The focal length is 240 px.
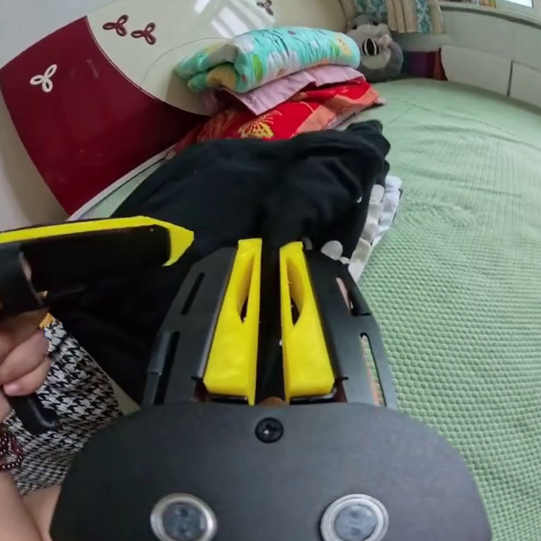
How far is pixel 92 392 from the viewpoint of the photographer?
1.641ft

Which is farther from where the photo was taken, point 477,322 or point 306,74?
point 306,74

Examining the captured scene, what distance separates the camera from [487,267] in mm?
252

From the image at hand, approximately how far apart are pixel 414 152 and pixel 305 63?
1.418ft

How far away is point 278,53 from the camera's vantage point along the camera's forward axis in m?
0.49

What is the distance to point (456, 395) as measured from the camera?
18.5 cm

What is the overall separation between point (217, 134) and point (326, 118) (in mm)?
342

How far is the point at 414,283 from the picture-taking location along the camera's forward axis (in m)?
0.28

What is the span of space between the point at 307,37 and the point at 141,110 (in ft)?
2.00

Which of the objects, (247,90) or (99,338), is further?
(247,90)

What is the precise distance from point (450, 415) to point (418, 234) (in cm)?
25.8

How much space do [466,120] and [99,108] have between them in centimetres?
126.5

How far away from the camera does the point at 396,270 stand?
0.30m

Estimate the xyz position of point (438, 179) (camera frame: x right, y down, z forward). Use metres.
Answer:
(0.346, -0.180, 0.390)

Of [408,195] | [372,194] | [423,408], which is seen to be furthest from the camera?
[408,195]

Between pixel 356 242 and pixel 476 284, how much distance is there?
0.657 feet

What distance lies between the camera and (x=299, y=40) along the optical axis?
1.635ft

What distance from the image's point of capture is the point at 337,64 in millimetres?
627

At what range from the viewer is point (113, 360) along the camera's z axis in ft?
0.69

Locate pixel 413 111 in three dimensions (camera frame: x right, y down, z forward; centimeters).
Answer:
(53.0, -57.8, 65.9)

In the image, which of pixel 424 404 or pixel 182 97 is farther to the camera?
pixel 182 97

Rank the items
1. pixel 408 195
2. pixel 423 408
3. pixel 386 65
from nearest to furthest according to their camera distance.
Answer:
1. pixel 423 408
2. pixel 408 195
3. pixel 386 65

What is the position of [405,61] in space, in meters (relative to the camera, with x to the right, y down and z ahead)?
(0.812, -1.233, 0.931)
